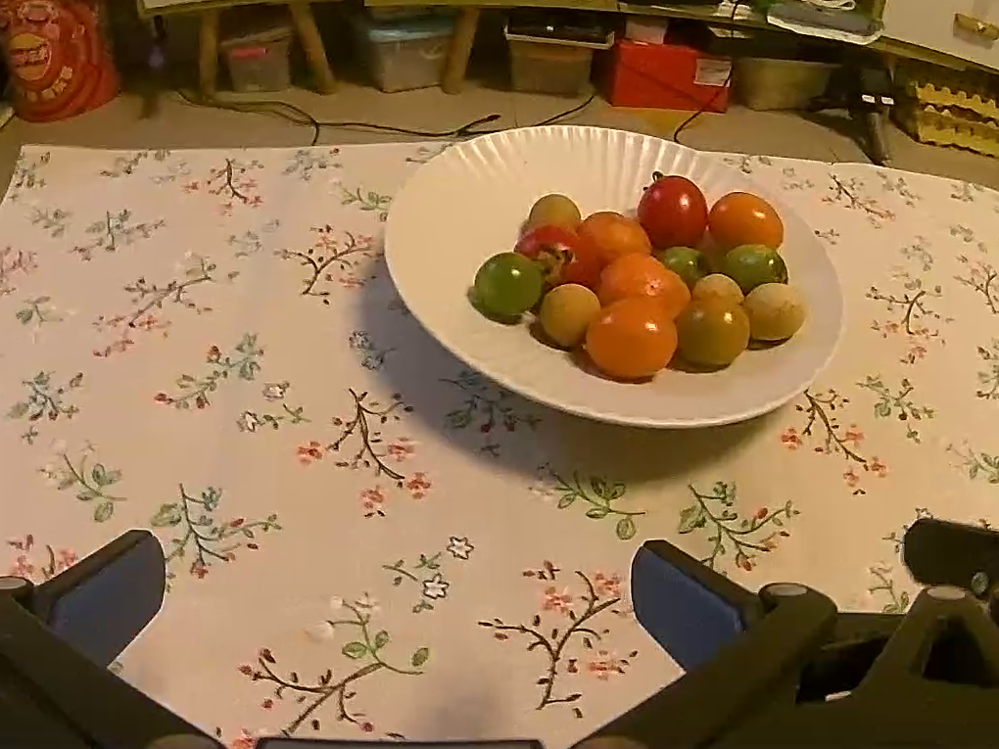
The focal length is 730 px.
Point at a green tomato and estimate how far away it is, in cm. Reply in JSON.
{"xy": [509, 285], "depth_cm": 29.5}
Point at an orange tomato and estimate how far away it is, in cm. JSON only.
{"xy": [629, 343], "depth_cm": 26.8}
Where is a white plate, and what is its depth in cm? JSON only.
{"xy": [460, 210], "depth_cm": 34.8}
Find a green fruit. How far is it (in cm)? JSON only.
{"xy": [754, 263], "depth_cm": 29.3}
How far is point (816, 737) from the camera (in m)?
0.055
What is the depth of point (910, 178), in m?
0.421
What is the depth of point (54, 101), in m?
1.235
